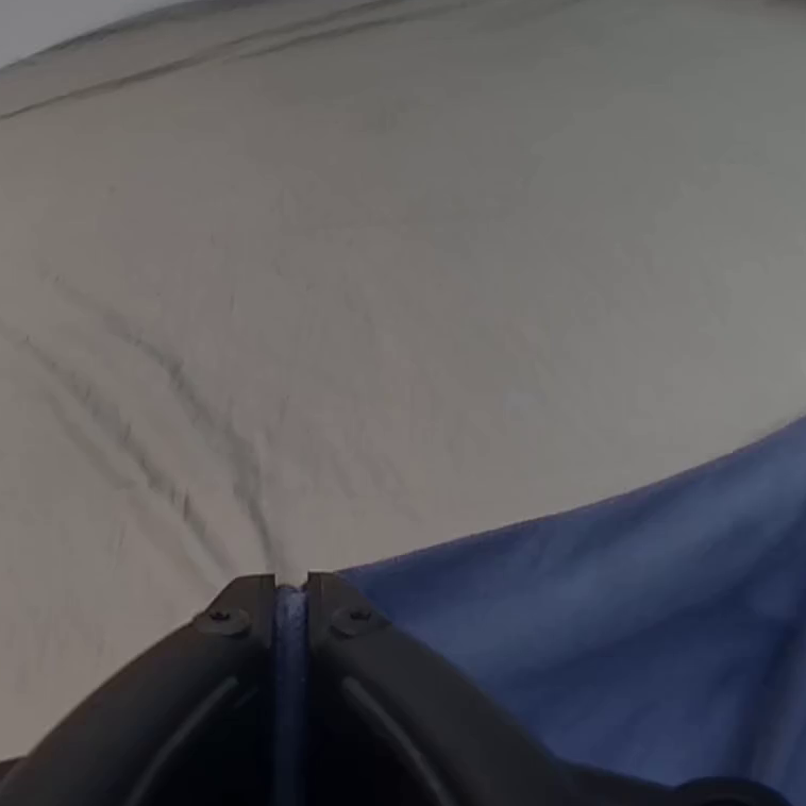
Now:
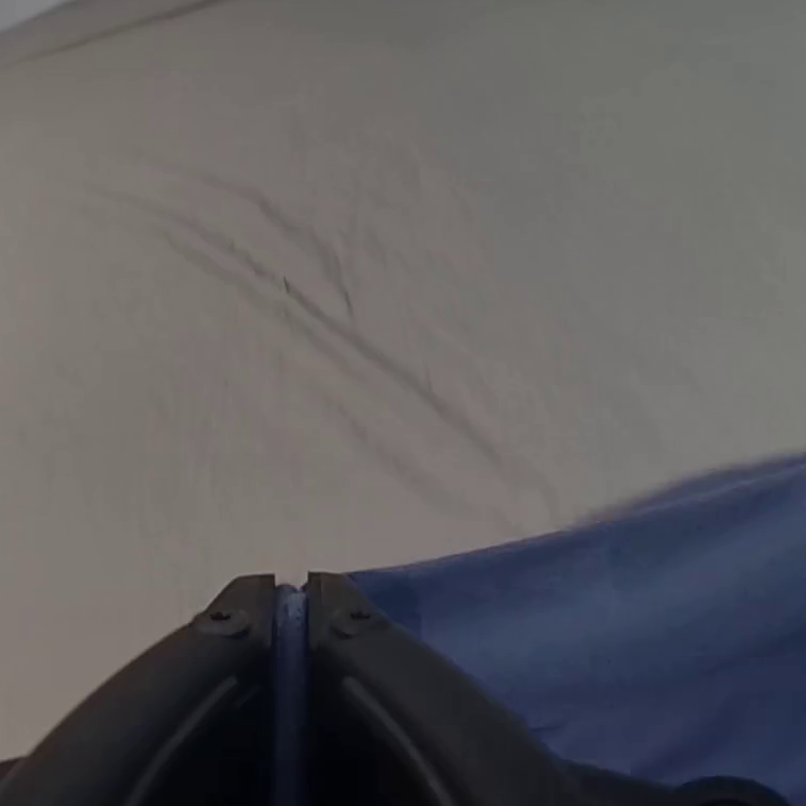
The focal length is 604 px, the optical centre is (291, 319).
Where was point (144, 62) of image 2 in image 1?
[76, 143]
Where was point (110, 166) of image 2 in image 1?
[11, 285]
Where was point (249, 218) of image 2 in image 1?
[154, 385]
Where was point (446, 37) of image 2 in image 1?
[421, 126]
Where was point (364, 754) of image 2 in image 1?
on the gripper
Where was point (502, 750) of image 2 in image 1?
on the gripper
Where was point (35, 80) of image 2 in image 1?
out of view
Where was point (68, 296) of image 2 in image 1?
out of view
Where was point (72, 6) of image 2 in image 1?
[23, 67]
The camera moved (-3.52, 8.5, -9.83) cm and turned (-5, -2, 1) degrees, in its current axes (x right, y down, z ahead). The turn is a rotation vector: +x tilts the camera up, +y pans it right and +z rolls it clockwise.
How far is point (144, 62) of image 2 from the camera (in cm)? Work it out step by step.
Same point in image 1: (76, 143)
Lens distortion: too large to triangulate
Estimated depth ≈ 74.4 cm
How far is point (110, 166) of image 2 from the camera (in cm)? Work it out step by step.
Same point in image 1: (11, 285)
Lens distortion: too large to triangulate
Estimated depth ≈ 55.8 cm
